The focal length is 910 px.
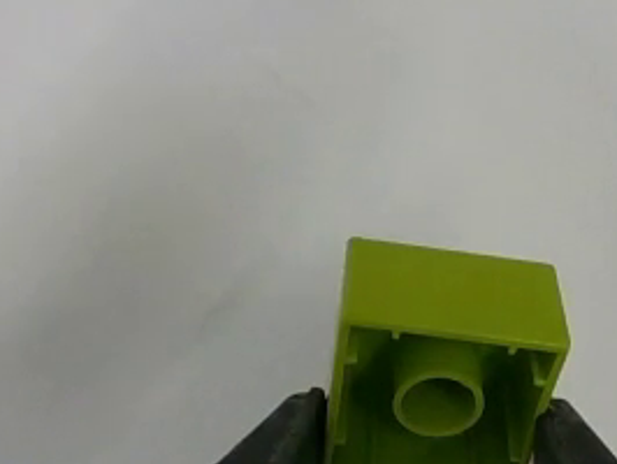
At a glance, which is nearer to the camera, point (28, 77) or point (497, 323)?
point (497, 323)

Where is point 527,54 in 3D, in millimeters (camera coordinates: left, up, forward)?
(-51, 42, 211)

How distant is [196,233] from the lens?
0.765 feet

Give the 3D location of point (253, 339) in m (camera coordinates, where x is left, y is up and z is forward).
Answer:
(0.014, -0.028, 0.240)

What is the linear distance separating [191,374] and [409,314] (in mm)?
134

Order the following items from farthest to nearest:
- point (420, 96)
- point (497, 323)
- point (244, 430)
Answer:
point (244, 430)
point (420, 96)
point (497, 323)

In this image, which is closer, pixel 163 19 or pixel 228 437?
pixel 163 19

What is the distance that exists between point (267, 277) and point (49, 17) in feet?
0.252

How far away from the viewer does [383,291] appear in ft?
0.411

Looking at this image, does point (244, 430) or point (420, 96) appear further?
point (244, 430)

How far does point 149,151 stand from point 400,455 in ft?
0.375

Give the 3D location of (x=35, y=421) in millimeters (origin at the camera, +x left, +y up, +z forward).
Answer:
(71, -51, 254)

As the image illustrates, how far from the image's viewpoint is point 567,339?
0.118 metres

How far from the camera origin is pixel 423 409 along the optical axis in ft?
0.440

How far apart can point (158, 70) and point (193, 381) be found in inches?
3.14

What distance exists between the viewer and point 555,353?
12.1 centimetres

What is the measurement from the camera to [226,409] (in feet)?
0.810

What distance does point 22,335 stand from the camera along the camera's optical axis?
247 mm

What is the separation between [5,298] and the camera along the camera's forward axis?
24.4 cm

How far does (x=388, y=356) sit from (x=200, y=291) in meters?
0.102

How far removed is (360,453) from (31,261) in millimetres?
127

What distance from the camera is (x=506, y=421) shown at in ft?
0.466

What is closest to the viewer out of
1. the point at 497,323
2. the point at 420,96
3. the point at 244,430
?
the point at 497,323
